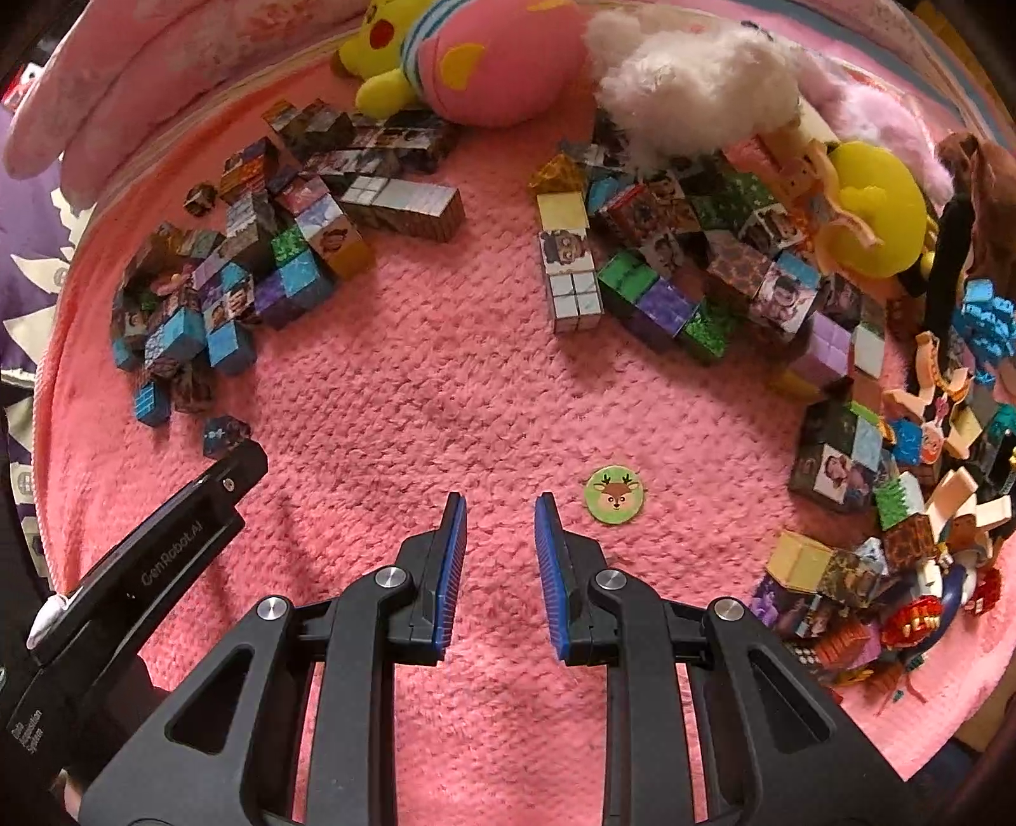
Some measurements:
round green deer sticker visible? Format: JSON
Answer: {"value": true}
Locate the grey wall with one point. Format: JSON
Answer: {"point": null}
